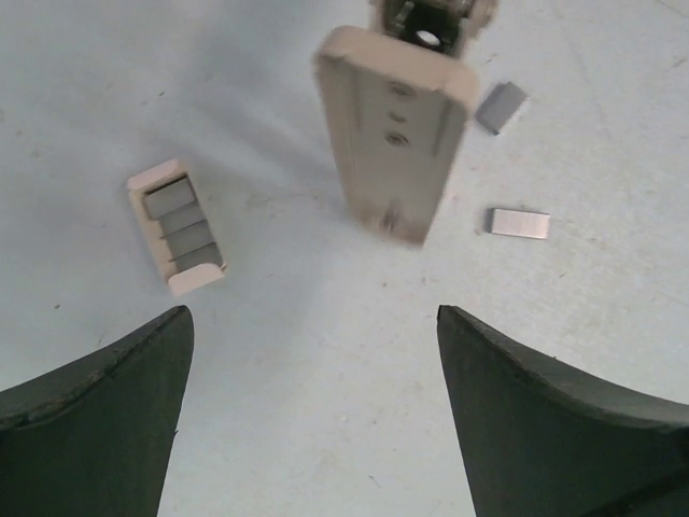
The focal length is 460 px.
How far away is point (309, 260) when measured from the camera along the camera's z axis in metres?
0.240

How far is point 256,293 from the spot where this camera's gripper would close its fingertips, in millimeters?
100

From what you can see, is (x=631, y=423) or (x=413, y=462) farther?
(x=413, y=462)

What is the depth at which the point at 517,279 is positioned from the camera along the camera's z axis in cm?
23.5

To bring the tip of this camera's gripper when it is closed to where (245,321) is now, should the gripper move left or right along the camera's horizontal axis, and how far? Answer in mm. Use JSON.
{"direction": "left", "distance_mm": 43}

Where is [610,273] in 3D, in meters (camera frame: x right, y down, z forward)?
(0.130, 0.007, 0.233)

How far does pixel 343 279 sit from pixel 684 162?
173 millimetres

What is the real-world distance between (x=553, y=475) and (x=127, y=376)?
8.3cm

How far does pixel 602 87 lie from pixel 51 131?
28.6 centimetres

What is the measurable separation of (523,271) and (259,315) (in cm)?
13.6

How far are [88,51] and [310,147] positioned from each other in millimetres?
132

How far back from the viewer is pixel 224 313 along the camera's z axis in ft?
0.799

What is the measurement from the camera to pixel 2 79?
9.59 inches

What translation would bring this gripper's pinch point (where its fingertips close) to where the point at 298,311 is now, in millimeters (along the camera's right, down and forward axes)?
(-15, 10, 92)

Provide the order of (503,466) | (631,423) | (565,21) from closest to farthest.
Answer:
(631,423) → (503,466) → (565,21)

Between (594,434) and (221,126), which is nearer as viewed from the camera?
(594,434)

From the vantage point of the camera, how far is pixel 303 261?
240mm

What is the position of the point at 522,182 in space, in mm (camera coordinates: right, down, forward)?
(87, -37, 233)

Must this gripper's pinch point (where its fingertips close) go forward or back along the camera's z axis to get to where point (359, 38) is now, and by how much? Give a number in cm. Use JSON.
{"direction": "back", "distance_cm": 4.0}

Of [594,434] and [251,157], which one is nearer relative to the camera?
[594,434]

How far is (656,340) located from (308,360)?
17.3 cm

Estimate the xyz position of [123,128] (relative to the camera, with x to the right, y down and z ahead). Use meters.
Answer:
(-0.119, -0.070, 0.241)

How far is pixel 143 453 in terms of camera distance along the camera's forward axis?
0.339ft

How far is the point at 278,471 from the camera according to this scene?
0.246m

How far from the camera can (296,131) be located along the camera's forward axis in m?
0.237

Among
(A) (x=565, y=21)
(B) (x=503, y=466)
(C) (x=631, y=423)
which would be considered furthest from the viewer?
(A) (x=565, y=21)

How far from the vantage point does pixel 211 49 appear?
0.778 ft
